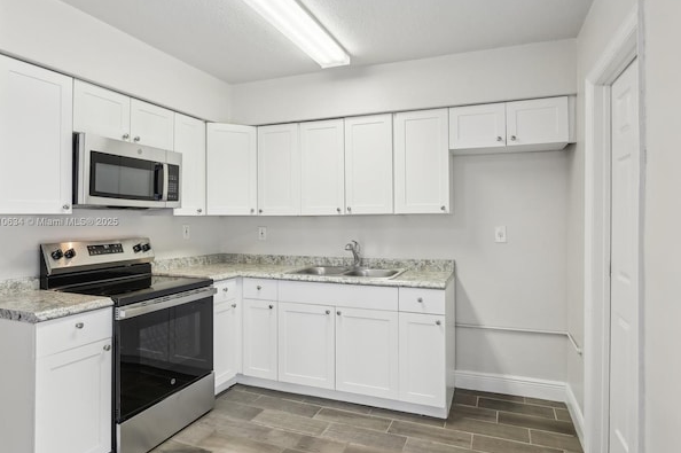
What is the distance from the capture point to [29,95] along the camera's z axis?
7.03 feet

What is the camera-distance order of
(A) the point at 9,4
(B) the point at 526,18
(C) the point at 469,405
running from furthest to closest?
(C) the point at 469,405 > (B) the point at 526,18 > (A) the point at 9,4

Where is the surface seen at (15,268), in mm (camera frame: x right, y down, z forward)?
(-1851, 241, 2337)

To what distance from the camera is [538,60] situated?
283cm

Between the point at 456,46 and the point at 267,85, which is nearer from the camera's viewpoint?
the point at 456,46

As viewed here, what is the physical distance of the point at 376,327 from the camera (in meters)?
2.87

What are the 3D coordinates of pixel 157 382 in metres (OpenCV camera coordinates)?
(-1.08, 0.92, 2.43)

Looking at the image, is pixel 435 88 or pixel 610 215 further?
pixel 435 88

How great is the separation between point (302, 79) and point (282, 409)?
2.59 meters

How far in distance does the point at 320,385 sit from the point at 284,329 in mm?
484

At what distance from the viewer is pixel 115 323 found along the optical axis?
220cm

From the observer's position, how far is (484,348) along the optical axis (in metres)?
3.24

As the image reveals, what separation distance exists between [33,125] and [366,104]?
2.16 metres

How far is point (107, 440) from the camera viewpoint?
85.4 inches

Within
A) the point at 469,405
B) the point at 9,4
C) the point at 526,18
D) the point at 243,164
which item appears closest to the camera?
the point at 9,4

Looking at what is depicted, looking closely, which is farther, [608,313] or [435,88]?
[435,88]

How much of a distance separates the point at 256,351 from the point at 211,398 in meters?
0.48

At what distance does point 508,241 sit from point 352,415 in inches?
67.7

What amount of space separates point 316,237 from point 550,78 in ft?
7.16

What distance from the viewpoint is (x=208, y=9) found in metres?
2.39

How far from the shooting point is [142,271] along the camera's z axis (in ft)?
9.95

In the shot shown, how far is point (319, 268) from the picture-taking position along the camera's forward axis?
359cm

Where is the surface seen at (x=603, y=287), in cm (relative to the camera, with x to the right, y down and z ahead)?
(141, 33, 223)
